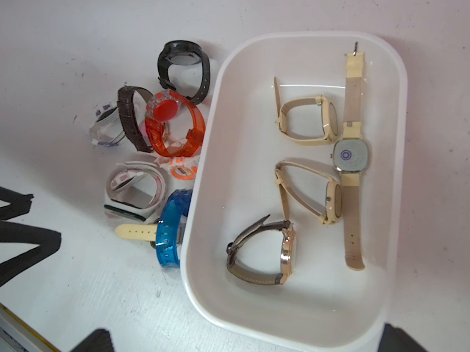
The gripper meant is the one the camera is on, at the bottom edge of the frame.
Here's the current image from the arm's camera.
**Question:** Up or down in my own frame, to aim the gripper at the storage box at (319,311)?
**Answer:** Down.

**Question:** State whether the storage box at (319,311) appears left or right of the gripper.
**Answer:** Right.

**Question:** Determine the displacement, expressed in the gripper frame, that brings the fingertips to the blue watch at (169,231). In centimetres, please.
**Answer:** 7.4 cm to the left / 6.5 cm down / 14.8 cm forward.

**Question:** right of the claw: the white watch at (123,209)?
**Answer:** No.

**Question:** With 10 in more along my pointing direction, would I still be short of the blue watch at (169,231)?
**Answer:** No.

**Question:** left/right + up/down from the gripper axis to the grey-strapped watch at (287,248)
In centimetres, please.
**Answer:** 3.1 cm to the right / 7.8 cm down.

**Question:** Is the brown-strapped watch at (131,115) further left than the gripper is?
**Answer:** Yes.

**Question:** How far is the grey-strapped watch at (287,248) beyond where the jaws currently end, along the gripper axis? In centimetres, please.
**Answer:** Roughly 14.3 cm.

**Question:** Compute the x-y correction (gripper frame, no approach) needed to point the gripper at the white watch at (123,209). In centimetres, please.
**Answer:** 14.4 cm to the left / 8.3 cm down.

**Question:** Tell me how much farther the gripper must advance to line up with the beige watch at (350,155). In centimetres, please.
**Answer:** Roughly 20.3 cm.

